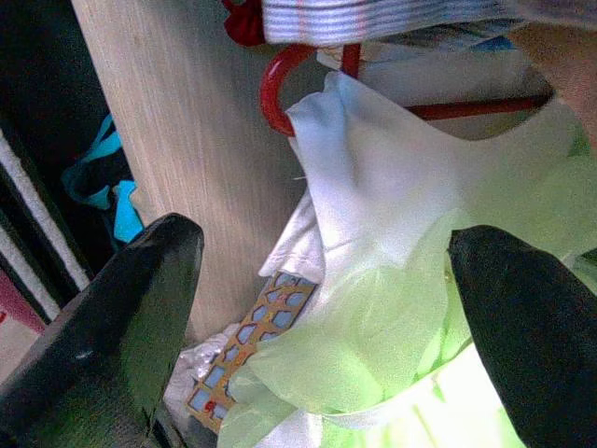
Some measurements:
(1) What's the camera's distance to the green fabric at column 373, row 363?
Solution: The green fabric at column 373, row 363 lies at roughly 20.4 cm from the camera.
(2) Work out how far the spot at column 100, row 315 is from the camera's viewpoint.
Solution: The distance between the camera and the spot at column 100, row 315 comes out to 5.9 cm.
(3) Kindly provide the distance between the spot at column 375, row 82 and the white garment at column 392, row 177.
Solution: A string stretched from the spot at column 375, row 82 to the white garment at column 392, row 177 would measure 4.2 cm.
(4) How much distance separates the camera from the white garment at column 392, row 177?
Solution: From where the picture was taken, the white garment at column 392, row 177 is about 16.8 cm away.
(5) If I'm looking through this camera, how far away is the spot at column 375, row 82?
Solution: The scene depth at the spot at column 375, row 82 is 16.6 cm.
(6) quick check: the spot at column 349, row 287 or the spot at column 152, row 65 closer to cam?
Solution: Comparing the spot at column 349, row 287 with the spot at column 152, row 65, the nearer to the camera is the spot at column 349, row 287.
